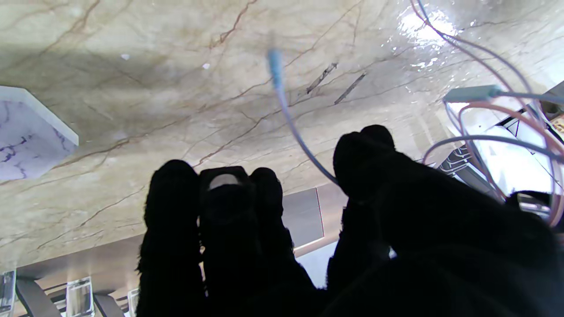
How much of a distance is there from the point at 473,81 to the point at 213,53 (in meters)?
0.430

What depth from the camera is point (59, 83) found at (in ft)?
0.480

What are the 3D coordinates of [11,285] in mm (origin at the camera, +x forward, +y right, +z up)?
(355, -412, -193)

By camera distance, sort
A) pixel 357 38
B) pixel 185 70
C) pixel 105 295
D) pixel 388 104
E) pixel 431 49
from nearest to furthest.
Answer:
1. pixel 185 70
2. pixel 357 38
3. pixel 431 49
4. pixel 388 104
5. pixel 105 295

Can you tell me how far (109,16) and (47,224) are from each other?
0.903ft

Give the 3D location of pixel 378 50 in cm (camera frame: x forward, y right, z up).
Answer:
(23.6, 9.5, 10.6)

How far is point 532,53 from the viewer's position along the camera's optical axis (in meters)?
0.389

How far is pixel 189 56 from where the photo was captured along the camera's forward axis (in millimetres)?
165

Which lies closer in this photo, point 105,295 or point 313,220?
point 105,295

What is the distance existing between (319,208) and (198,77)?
0.502 metres

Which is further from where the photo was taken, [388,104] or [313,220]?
[313,220]

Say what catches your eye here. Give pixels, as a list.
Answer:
- blue strand [291, 123]

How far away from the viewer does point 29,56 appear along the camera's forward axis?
12.8cm

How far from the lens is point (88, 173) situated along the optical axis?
0.742 feet

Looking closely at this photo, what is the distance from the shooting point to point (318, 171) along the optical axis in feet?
1.591

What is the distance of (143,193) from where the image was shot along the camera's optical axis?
0.297 m

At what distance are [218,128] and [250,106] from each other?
0.041 meters

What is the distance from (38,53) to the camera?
0.128 metres
